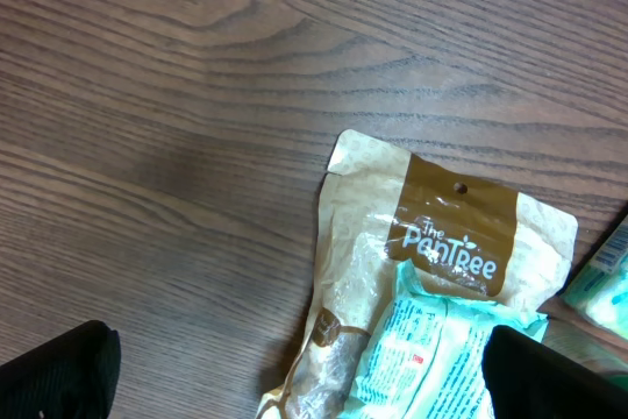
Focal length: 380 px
(1) So is the snack bag near (485, 240) left of the fingers, or right of them?
(a) left
(b) right
Solution: (b) right
(2) what is distance of the snack bag near (485, 240) to the camera
(a) 20.9 cm
(b) 3.6 cm
(c) 11.7 cm
(d) 6.5 cm
Solution: (a) 20.9 cm
